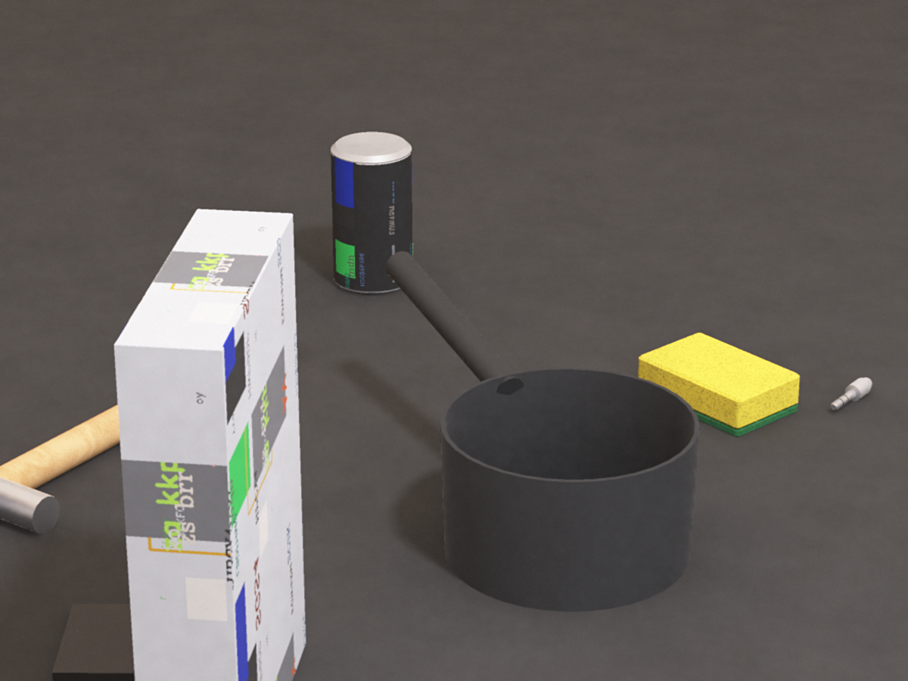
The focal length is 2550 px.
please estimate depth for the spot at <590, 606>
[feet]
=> 5.4ft.
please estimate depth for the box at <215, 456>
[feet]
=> 4.4ft.
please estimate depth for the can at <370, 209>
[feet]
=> 6.8ft.
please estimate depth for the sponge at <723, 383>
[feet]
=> 6.1ft.
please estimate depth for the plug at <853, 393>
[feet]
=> 6.3ft.
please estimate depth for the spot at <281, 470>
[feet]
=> 4.9ft.
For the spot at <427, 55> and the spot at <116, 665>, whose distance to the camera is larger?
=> The spot at <427, 55>.
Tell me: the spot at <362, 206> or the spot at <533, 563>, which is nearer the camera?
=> The spot at <533, 563>.
